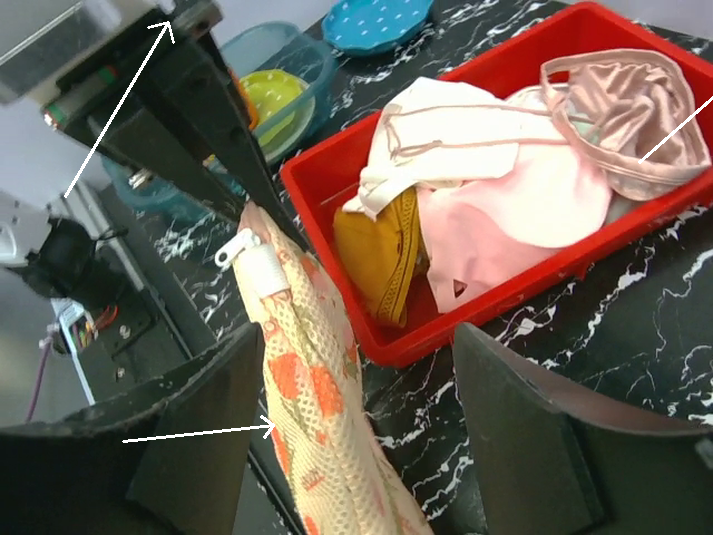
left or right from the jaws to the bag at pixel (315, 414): Left.
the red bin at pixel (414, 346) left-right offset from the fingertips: 4.9cm right.
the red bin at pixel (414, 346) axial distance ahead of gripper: 11.2cm.
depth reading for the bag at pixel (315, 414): 18.0cm.
